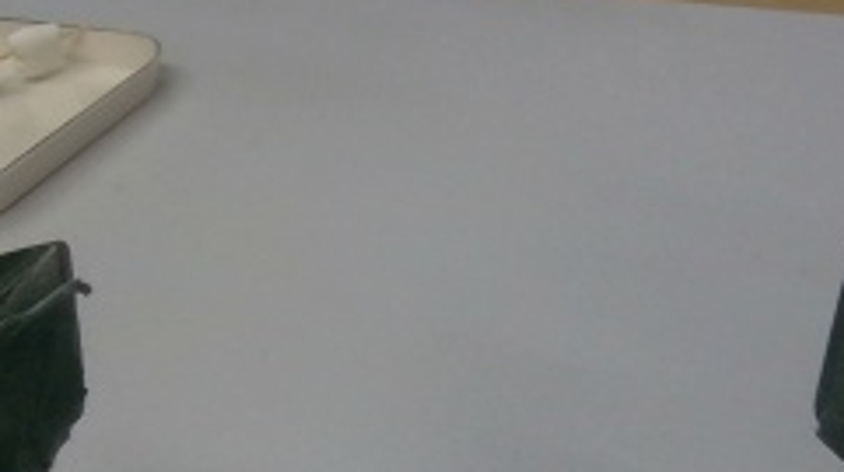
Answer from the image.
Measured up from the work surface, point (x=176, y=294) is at 0 inches.
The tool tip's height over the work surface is 4 inches.
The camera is 7 inches above the work surface.
